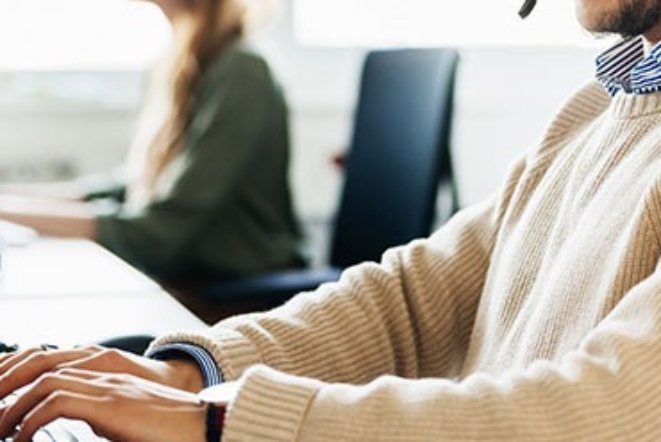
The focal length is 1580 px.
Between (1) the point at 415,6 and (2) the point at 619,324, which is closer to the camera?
(2) the point at 619,324

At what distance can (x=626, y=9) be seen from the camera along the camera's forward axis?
132 cm

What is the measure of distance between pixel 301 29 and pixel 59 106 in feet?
2.17

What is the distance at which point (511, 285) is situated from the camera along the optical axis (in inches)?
53.8

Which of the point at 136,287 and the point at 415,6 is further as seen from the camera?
the point at 415,6

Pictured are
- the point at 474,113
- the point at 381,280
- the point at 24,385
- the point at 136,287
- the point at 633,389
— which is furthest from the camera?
the point at 474,113

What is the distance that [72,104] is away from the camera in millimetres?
3767

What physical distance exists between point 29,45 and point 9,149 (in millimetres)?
282

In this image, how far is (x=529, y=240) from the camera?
4.50ft

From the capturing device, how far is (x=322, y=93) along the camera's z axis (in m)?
3.94

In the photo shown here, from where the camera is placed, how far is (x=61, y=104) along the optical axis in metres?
3.77

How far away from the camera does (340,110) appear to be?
385 centimetres

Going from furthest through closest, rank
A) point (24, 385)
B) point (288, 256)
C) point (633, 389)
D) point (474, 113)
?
1. point (474, 113)
2. point (288, 256)
3. point (24, 385)
4. point (633, 389)

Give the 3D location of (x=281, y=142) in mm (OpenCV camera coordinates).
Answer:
(-93, -149, 2984)

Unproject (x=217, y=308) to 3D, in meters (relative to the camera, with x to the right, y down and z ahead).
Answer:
(-0.19, 0.15, 2.64)

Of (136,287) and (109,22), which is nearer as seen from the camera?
(136,287)

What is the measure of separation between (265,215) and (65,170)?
3.22 feet

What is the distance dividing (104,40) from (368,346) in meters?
2.59

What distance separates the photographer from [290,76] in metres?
3.99

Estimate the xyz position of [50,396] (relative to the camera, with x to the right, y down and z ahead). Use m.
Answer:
(-0.19, 0.12, 1.07)

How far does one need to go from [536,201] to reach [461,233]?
125 mm

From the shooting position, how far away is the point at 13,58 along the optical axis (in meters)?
3.88

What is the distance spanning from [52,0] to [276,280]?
1.54 metres
